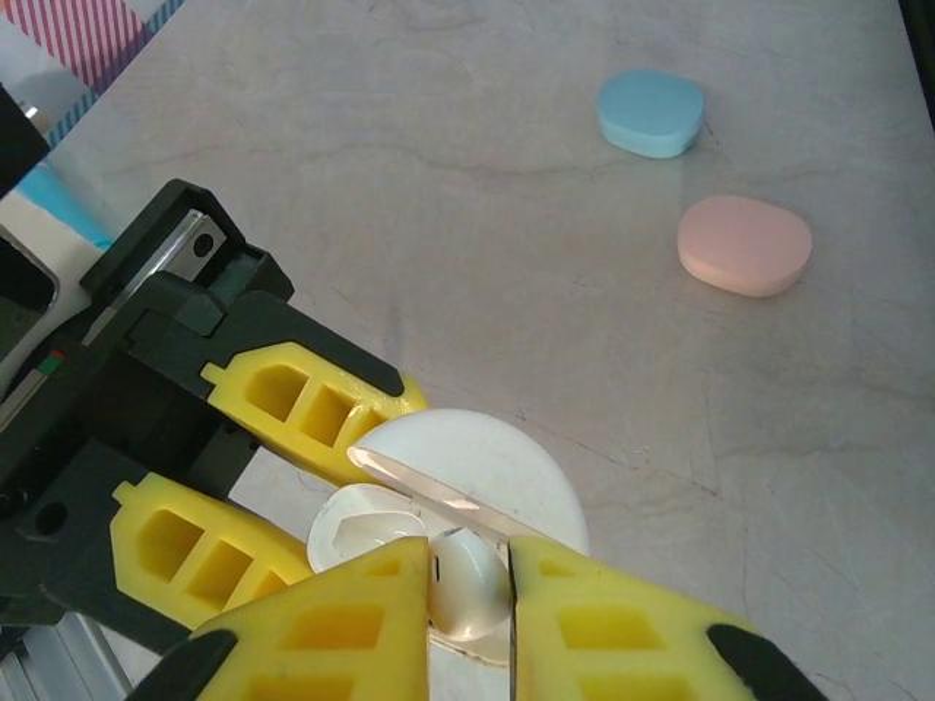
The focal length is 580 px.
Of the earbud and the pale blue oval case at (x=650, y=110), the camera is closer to the earbud.
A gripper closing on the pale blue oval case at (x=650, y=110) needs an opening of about 6 centimeters.
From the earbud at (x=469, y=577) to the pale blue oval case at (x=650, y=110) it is 30 centimeters.
